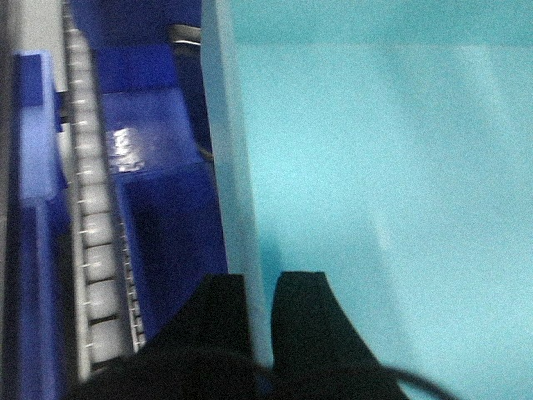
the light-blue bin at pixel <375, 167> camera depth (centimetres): 22.4
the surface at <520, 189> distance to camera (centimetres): 23.9
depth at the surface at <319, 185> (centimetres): 21.8
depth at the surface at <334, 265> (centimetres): 20.9
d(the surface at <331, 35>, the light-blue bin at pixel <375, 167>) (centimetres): 7.9
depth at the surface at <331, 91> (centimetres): 23.0
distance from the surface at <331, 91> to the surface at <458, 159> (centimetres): 8.3
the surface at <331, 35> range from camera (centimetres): 23.5
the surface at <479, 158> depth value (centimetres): 23.9
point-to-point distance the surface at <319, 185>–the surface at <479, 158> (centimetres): 9.8
